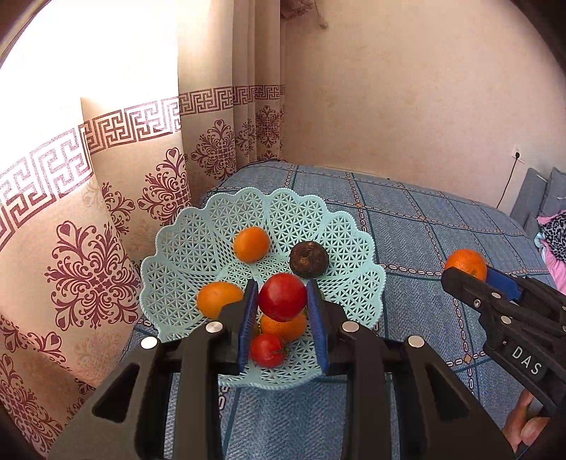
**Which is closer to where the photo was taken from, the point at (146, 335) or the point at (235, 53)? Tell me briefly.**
Going with the point at (146, 335).

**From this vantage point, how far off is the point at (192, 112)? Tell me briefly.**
14.4 inches or so.

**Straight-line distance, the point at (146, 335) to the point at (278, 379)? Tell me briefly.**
Around 5.3 inches.

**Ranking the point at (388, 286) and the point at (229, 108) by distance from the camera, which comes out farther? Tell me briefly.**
I'd go with the point at (229, 108).

